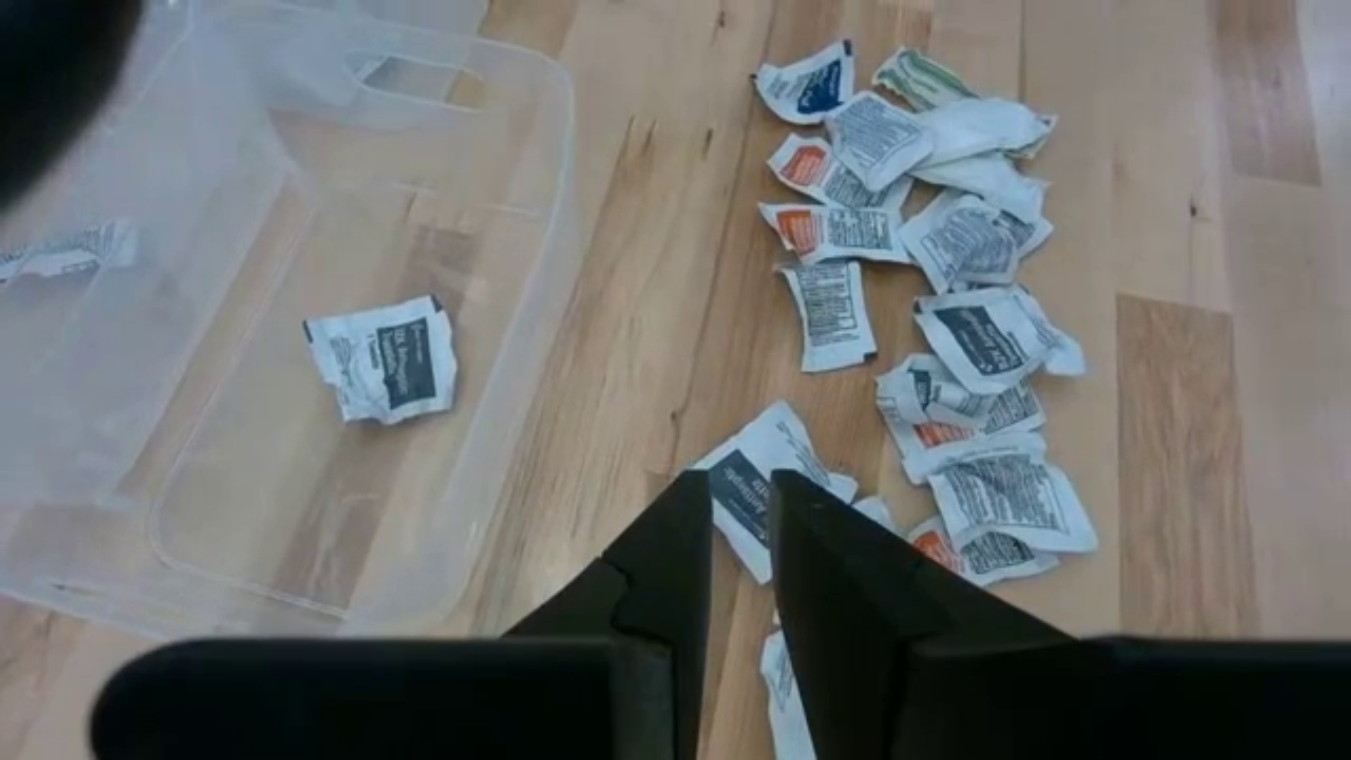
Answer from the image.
[request] Rotate the picture 270 degrees clockwise. Does the white wrapper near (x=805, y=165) end up below or above the small white packet near (x=383, y=349)? Format: JSON
[reply] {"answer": "above"}
[request] If the small white packet near (x=383, y=349) is struck on the side facing away from the white wrapper, which way does it get knocked from the camera's view, left or right? Format: JSON
[reply] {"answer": "right"}
